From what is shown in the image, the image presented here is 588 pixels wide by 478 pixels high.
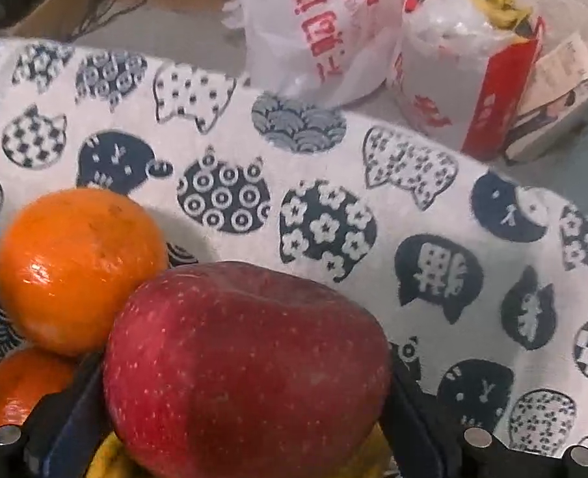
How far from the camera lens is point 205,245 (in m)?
0.16

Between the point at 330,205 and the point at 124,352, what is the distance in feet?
0.34

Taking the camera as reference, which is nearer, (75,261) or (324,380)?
(324,380)

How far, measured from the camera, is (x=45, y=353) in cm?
11.8

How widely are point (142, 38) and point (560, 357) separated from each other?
83.1 centimetres

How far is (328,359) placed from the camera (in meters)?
0.08

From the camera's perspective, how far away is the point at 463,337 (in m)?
0.15

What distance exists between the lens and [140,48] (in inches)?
27.16

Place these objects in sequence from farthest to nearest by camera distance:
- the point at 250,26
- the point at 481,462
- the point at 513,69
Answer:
the point at 250,26, the point at 513,69, the point at 481,462

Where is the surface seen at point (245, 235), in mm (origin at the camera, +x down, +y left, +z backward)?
(-1, 20, -165)

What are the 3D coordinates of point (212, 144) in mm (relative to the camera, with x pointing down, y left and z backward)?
(-42, 35, -170)

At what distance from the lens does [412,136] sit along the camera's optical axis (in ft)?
0.56

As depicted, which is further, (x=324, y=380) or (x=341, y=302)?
(x=341, y=302)

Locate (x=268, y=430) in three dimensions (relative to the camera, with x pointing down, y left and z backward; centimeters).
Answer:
(3.8, 0.4, -7.4)

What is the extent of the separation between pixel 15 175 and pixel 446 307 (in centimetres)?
20.9

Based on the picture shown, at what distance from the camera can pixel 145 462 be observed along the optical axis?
79 mm

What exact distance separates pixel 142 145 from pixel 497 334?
0.583 feet

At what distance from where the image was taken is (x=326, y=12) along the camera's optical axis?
0.49 m

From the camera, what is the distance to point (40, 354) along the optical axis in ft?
0.39

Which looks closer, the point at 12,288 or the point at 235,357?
the point at 235,357

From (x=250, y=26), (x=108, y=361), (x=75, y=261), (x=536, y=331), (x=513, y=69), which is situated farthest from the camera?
(x=250, y=26)

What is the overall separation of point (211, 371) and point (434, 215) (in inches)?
4.78

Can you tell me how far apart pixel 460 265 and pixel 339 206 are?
0.187 feet
